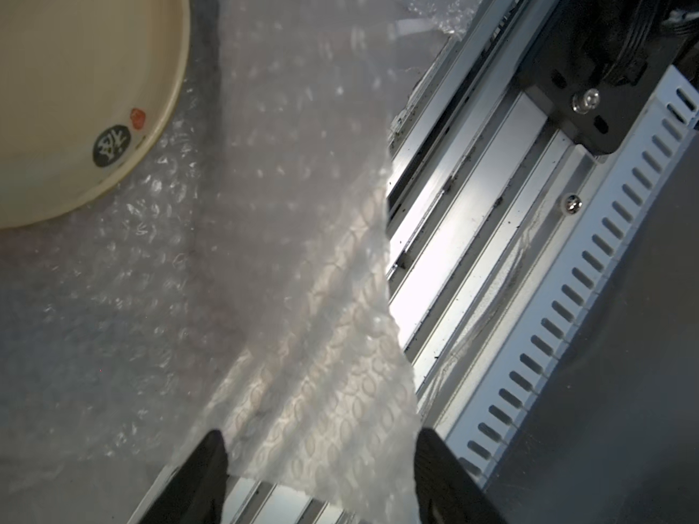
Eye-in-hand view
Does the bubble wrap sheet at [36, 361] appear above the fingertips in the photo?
Yes

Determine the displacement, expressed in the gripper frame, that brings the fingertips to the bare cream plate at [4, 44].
Left by 12.3 cm, up by 9.0 cm, forward by 9.5 cm

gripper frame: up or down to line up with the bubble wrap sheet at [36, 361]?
Down

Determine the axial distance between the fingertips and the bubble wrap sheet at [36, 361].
Approx. 5.2 cm

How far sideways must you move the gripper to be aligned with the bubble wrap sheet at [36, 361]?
Left by 12.1 cm

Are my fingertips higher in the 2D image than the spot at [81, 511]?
Yes

